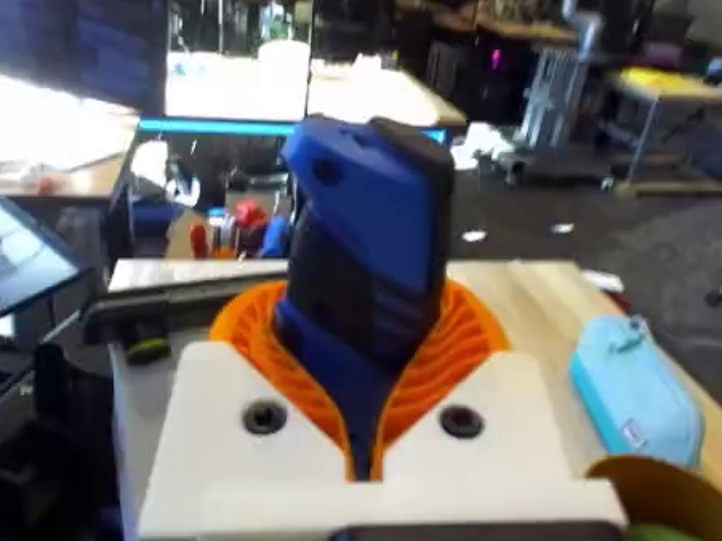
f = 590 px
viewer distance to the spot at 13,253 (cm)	84.6
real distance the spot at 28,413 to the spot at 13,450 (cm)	2.1
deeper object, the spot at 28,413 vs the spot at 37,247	spot at 37,247
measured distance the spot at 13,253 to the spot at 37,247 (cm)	3.3
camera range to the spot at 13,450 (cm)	32.5
